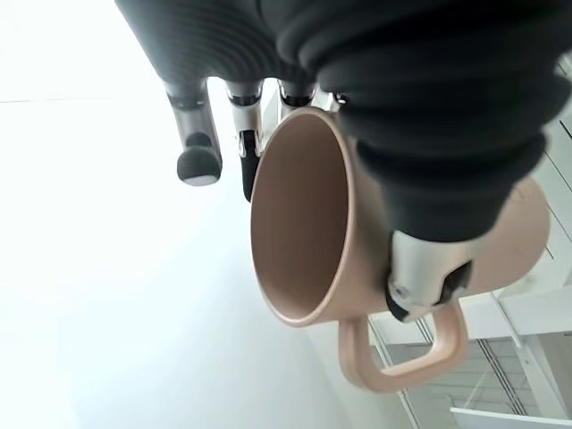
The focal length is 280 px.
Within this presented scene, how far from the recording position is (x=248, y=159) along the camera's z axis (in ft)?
0.608

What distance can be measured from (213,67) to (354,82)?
5.0cm

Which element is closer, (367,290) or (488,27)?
(488,27)

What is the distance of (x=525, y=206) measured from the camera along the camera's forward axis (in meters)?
0.127

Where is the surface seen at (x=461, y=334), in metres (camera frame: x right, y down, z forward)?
(0.080, 0.049, 0.133)

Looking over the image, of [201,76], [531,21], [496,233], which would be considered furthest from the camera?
[496,233]

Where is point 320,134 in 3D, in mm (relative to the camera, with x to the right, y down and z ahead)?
(12, -43, 124)

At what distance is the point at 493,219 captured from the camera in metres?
0.068

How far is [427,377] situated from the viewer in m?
0.132

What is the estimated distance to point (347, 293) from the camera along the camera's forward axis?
101 millimetres

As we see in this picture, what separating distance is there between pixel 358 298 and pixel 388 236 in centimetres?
2.7

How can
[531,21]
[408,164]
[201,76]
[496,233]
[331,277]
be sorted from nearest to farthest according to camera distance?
1. [531,21]
2. [408,164]
3. [201,76]
4. [496,233]
5. [331,277]

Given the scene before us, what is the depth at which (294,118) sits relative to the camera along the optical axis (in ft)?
0.392

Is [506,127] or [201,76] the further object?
[201,76]

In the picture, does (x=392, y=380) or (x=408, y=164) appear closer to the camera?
(x=408, y=164)

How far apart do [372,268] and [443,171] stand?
44mm

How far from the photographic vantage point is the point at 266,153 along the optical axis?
136mm

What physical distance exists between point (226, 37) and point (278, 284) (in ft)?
0.359

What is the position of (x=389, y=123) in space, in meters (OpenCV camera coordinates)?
(0.021, -0.023, 0.060)

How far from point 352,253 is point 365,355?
0.164 ft

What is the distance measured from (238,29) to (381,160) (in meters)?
0.055

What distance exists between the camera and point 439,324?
13.3 cm

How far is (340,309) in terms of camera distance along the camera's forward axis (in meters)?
0.107
